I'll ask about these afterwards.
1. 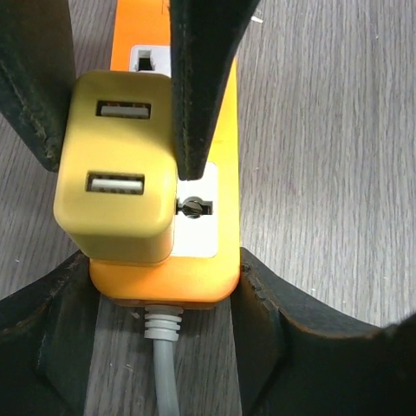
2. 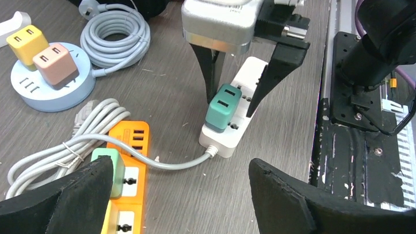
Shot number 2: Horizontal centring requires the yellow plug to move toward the right.
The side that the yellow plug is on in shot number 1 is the left.
